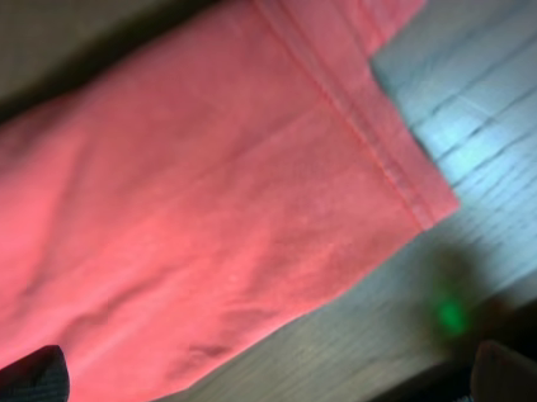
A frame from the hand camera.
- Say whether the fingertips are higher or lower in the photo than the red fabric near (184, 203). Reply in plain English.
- The fingertips are lower in the photo.
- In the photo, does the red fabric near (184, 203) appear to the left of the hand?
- Yes.
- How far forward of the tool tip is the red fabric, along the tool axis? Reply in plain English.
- 9.3cm.
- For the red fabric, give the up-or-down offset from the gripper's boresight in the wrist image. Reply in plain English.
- Just 0.7cm up.
